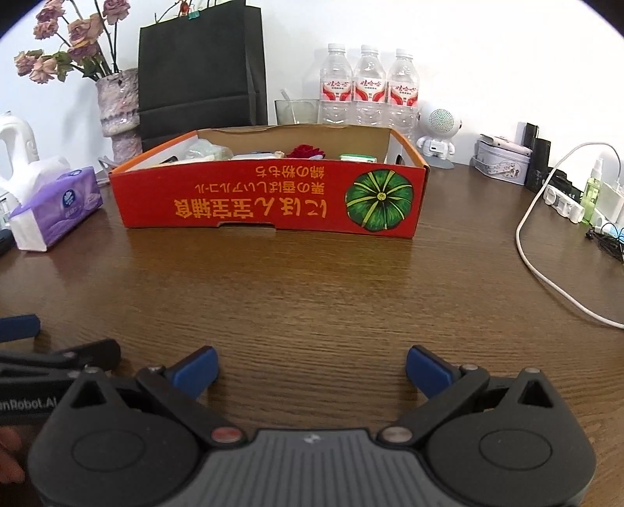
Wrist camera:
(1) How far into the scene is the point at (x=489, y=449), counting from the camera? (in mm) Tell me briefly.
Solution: 45mm from the camera.
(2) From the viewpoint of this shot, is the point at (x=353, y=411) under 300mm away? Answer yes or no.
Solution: yes
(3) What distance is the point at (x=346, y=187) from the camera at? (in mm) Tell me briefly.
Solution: 233mm from the camera.
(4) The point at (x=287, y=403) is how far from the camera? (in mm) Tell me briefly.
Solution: Depth: 137mm.
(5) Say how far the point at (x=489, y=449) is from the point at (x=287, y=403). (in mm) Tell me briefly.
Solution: Just about 108mm.
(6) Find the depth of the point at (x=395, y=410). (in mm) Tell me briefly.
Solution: It's roughly 133mm from the lens.
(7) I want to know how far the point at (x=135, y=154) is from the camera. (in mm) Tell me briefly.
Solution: I'd say 525mm.
